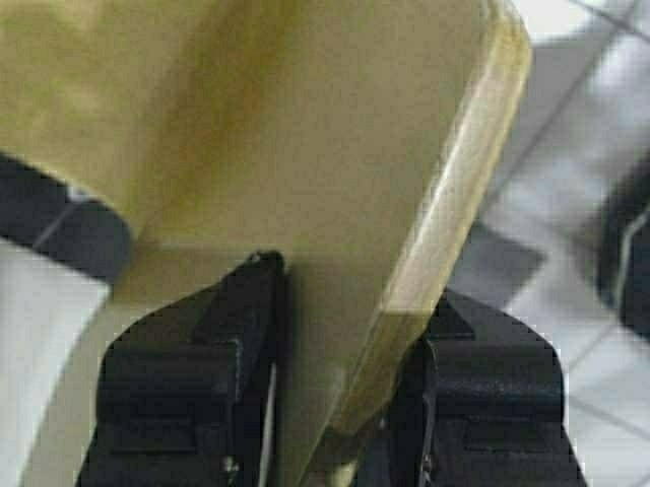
### Quick sanity check: the point at x=91, y=207 more than 60 centimetres out from the camera? True or false?
true

### how far away is the point at x=70, y=240 from the camera in this shot
Tell me briefly.
Roughly 94.9 centimetres from the viewpoint.

### Along the viewing direction, how far away is the point at x=581, y=340? Tell me briefly.
106.6 centimetres, roughly.

### For this image, is the camera closer to the point at x=13, y=274 or not, when compared with the point at x=605, y=469? True or false?
true

